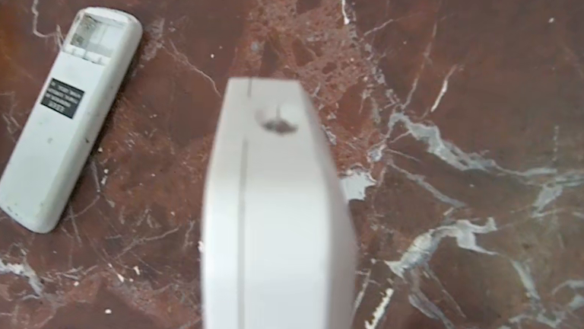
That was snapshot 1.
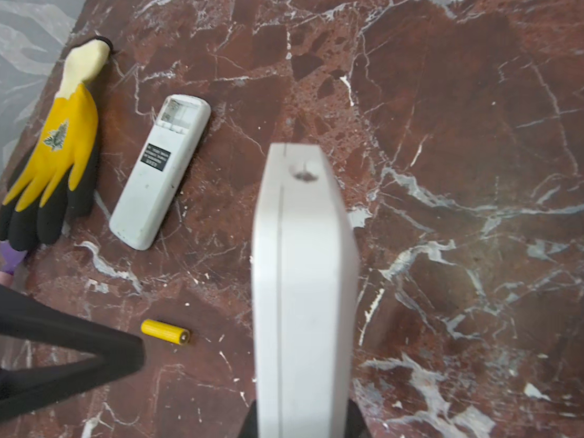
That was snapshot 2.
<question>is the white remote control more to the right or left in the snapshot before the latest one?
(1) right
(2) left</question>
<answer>(2)</answer>
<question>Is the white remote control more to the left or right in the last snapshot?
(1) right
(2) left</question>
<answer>(2)</answer>
